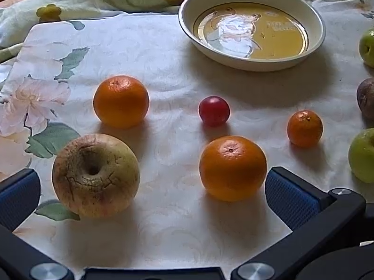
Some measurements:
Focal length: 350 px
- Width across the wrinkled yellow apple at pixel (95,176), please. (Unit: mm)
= 71
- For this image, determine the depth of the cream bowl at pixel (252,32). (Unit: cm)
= 46.9
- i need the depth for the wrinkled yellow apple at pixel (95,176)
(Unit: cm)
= 26.6
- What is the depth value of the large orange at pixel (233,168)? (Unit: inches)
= 10.7
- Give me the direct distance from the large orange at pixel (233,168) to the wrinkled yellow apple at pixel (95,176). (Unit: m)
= 0.109
